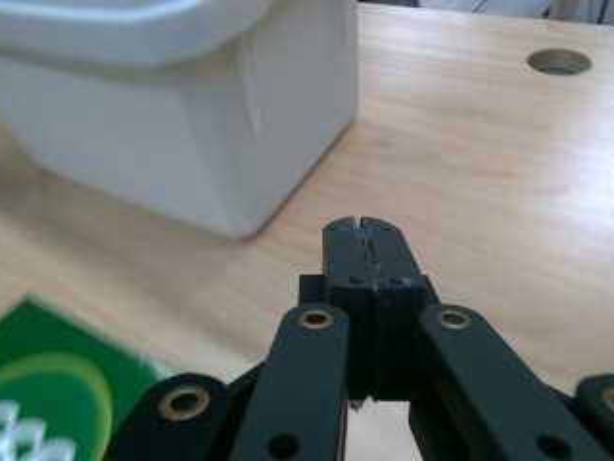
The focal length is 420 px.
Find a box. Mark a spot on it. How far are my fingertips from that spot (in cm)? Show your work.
Where the fingertips would meet: pixel (358, 254), depth: about 11.2 cm
Box: pixel (158, 98), depth: about 17.6 cm
Ahead = object depth - fingertip depth = 17.6 - 11.2 = 6.4 cm
Right of the fingertips: about -7.9 cm
Down from the fingertips: about -6.2 cm
Straight-line distance = sqrt(ahead^2 + right^2 + down^2) = sqrt(6.4^2 + (-7.9)^2 + (-6.2)^2) = 11.9 cm
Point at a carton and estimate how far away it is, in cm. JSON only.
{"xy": [18, 398], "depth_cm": 11.3}
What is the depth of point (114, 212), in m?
0.281
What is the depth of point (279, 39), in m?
0.201
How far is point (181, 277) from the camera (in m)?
0.235
